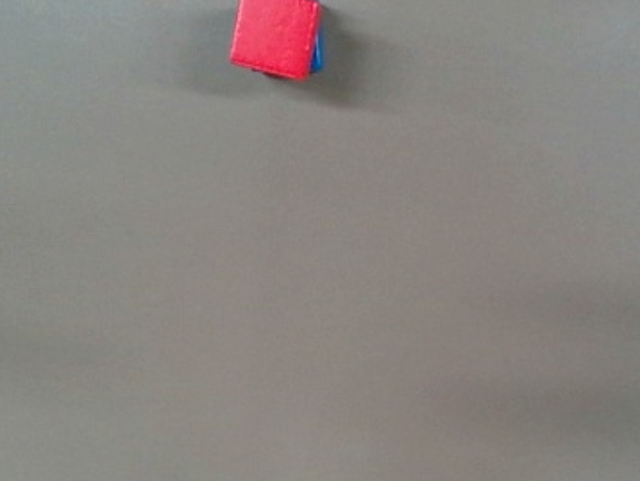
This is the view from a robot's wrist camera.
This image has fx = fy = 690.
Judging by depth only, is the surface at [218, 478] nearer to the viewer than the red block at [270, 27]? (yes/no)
no
